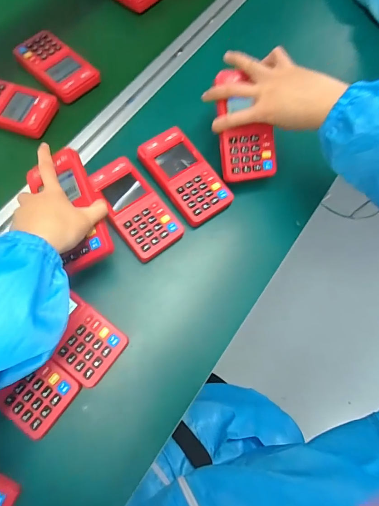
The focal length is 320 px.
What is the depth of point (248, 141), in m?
0.41
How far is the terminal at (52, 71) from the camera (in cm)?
49.9
